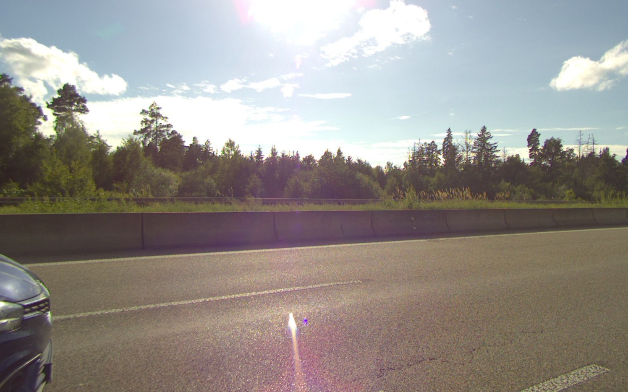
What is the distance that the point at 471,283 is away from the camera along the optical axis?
664 cm

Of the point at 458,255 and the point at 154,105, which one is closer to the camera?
the point at 458,255

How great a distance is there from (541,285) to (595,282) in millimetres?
1041

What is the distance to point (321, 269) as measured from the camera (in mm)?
7402

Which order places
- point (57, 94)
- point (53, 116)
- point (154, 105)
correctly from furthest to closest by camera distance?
point (154, 105) > point (57, 94) > point (53, 116)

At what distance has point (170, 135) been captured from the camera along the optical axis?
75389mm

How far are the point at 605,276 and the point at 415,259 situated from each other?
3.24 m

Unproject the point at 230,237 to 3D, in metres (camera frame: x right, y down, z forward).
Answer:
(-2.17, 1.04, 10.63)

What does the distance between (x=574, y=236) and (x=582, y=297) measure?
8580 mm

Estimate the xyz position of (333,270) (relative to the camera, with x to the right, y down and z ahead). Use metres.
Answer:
(0.35, 1.28, 7.46)

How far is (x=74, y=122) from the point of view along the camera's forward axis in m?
56.2

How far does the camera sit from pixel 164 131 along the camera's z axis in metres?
75.2

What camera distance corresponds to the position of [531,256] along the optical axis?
371 inches

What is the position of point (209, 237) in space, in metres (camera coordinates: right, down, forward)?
(-2.66, 1.00, 10.38)

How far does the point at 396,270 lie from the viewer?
751cm

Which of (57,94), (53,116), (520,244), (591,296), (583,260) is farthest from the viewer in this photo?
(57,94)

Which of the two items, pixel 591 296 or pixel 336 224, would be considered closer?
pixel 591 296

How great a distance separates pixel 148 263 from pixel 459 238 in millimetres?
9042

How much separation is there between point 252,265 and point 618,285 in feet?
19.9

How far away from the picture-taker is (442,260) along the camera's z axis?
8618 millimetres

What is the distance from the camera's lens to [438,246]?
1068 centimetres

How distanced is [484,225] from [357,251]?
8864mm

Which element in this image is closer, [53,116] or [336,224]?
[336,224]
